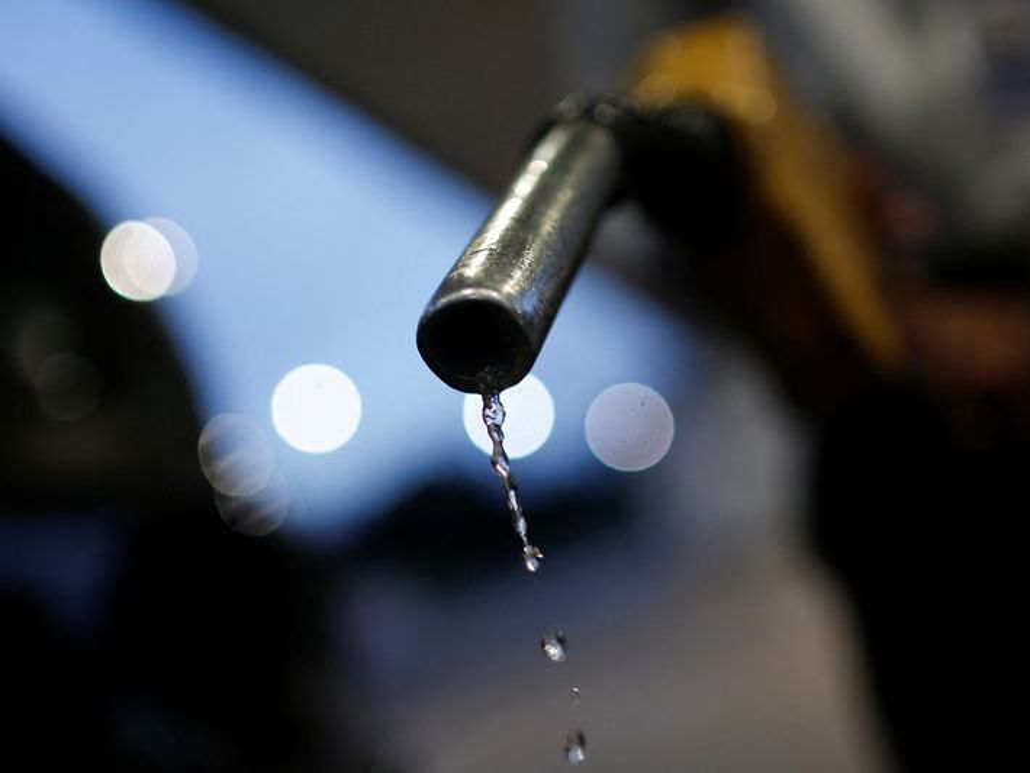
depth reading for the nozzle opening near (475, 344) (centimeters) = 27.1
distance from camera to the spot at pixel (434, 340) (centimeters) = 26.7
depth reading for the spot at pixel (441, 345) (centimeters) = 26.9
